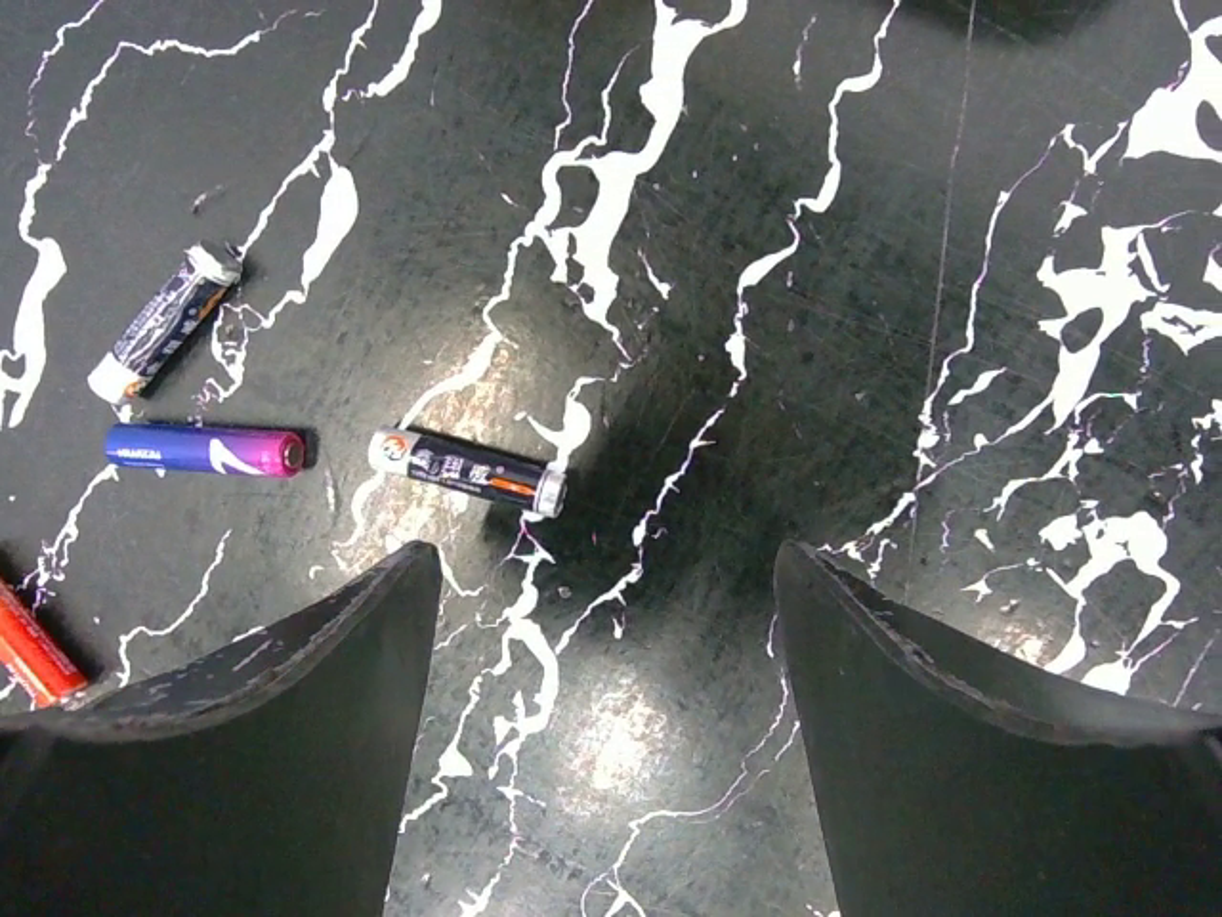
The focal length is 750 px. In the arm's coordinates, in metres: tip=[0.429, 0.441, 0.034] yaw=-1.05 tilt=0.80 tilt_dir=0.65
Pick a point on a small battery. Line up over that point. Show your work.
Small battery: pixel (485, 472)
Where the gripper would land: (620, 547)
Offset right in the image ≈ -0.027 m
Offset up in the image ≈ 0.017 m
Image right, in the arm's axes = (cos(yaw), sin(yaw)) = (cos(-1.05), sin(-1.05)) = (0.498, -0.867)
Image up, in the arm's axes = (-sin(yaw), cos(yaw)) = (0.867, 0.498)
Move = offset right × image right + offset up × image up = -0.027 × (0.498, -0.867) + 0.017 × (0.867, 0.498) = (0.001, 0.032) m
New position = tip + move = (0.429, 0.441) + (0.001, 0.032) = (0.430, 0.473) m
Distance to move = √(0.001² + 0.032²) = 0.032 m
Lined up to begin with (within 0.02 m)? 0.032 ≥ 0.02, so no
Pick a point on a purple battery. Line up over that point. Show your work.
Purple battery: pixel (218, 449)
Where the gripper would land: (620, 547)
Offset right in the image ≈ -0.087 m
Offset up in the image ≈ 0.022 m
Image right, in the arm's axes = (cos(yaw), sin(yaw)) = (cos(-1.05), sin(-1.05)) = (0.498, -0.867)
Image up, in the arm's axes = (-sin(yaw), cos(yaw)) = (0.867, 0.498)
Move = offset right × image right + offset up × image up = -0.087 × (0.498, -0.867) + 0.022 × (0.867, 0.498) = (-0.024, 0.086) m
New position = tip + move = (0.429, 0.441) + (-0.024, 0.086) = (0.405, 0.527) m
Distance to move = √((-0.024)² + 0.086²) = 0.089 m
Lined up to begin with (within 0.02 m)? 0.089 ≥ 0.02, so no
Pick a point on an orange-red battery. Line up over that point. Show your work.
Orange-red battery: pixel (41, 667)
Where the gripper would land: (620, 547)
Offset right in the image ≈ -0.140 m
Offset up in the image ≈ -0.031 m
Image right, in the arm's axes = (cos(yaw), sin(yaw)) = (cos(-1.05), sin(-1.05)) = (0.498, -0.867)
Image up, in the arm's axes = (-sin(yaw), cos(yaw)) = (0.867, 0.498)
Move = offset right × image right + offset up × image up = -0.140 × (0.498, -0.867) + (-0.031) × (0.867, 0.498) = (-0.097, 0.106) m
New position = tip + move = (0.429, 0.441) + (-0.097, 0.106) = (0.332, 0.547) m
Distance to move = √((-0.097)² + 0.106²) = 0.144 m
Lined up to begin with (within 0.02 m)? 0.144 ≥ 0.02, so no
